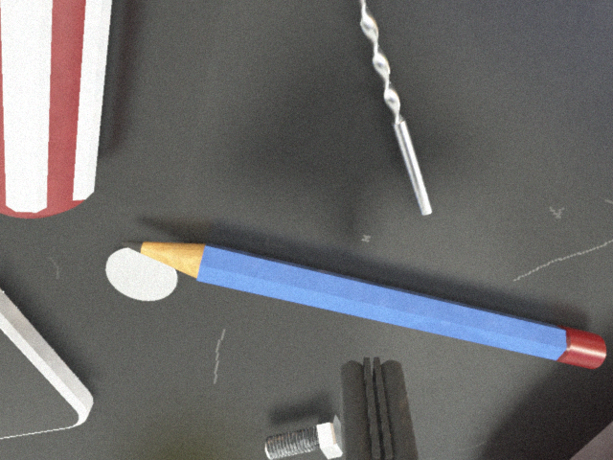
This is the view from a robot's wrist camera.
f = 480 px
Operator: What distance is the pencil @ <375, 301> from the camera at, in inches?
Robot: 5 in.
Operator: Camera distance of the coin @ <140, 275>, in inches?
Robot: 5 in.
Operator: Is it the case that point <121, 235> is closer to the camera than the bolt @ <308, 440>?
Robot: Yep.
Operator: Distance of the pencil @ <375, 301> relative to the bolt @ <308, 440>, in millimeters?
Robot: 69 mm.
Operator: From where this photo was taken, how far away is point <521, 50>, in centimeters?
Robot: 10 cm.
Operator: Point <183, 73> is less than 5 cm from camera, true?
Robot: Nope.
